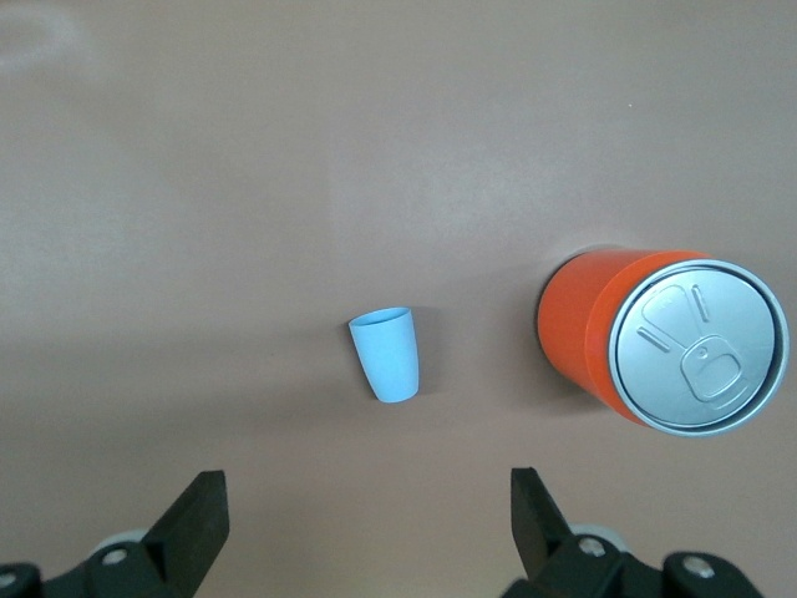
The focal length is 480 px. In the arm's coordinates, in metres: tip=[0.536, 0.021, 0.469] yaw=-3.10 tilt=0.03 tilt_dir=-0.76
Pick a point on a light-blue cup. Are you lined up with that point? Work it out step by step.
Light-blue cup: pixel (382, 333)
Where the gripper would land: (396, 319)
Error right in the picture ≈ -0.017 m
Error up in the picture ≈ -0.015 m
Picture right, in the arm's axes = (cos(yaw), sin(yaw)) = (cos(-3.10), sin(-3.10)) = (-0.999, -0.042)
Picture up, in the arm's axes = (-sin(yaw), cos(yaw)) = (0.042, -0.999)
Move = error right × picture right + error up × picture up = -0.017 × (-0.999, -0.042) + (-0.015) × (0.042, -0.999) = (0.016, 0.016) m
Target = tip + move = (0.536, 0.021) + (0.016, 0.016) = (0.552, 0.037) m
Distance to move = √(0.016² + 0.016²) = 0.023 m
Lined up (within 0.02 m)? 0.023 ≥ 0.02, so no
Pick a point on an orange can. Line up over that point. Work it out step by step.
Orange can: pixel (674, 336)
Where the gripper would land: (396, 319)
Error right in the picture ≈ 0.256 m
Error up in the picture ≈ -0.003 m
Picture right, in the arm's axes = (cos(yaw), sin(yaw)) = (cos(-3.10), sin(-3.10)) = (-0.999, -0.042)
Picture up, in the arm's axes = (-sin(yaw), cos(yaw)) = (0.042, -0.999)
Move = error right × picture right + error up × picture up = 0.256 × (-0.999, -0.042) + (-0.003) × (0.042, -0.999) = (-0.256, -0.008) m
Target = tip + move = (0.536, 0.021) + (-0.256, -0.008) = (0.280, 0.013) m
Distance to move = √((-0.256)² + (-0.008)²) = 0.256 m
Lined up before moving (within 0.02 m)? 0.256 ≥ 0.02, so no
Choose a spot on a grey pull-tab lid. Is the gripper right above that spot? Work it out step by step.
Grey pull-tab lid: pixel (699, 341)
Where the gripper would land: (396, 319)
Error right in the picture ≈ 0.279 m
Error up in the picture ≈ -0.008 m
Picture right, in the arm's axes = (cos(yaw), sin(yaw)) = (cos(-3.10), sin(-3.10)) = (-0.999, -0.042)
Picture up, in the arm's axes = (-sin(yaw), cos(yaw)) = (0.042, -0.999)
Move = error right × picture right + error up × picture up = 0.279 × (-0.999, -0.042) + (-0.008) × (0.042, -0.999) = (-0.279, -0.004) m
Target = tip + move = (0.536, 0.021) + (-0.279, -0.004) = (0.257, 0.017) m
Distance to move = √((-0.279)² + (-0.004)²) = 0.279 m
Lined up (within 0.02 m)? 0.279 ≥ 0.02, so no
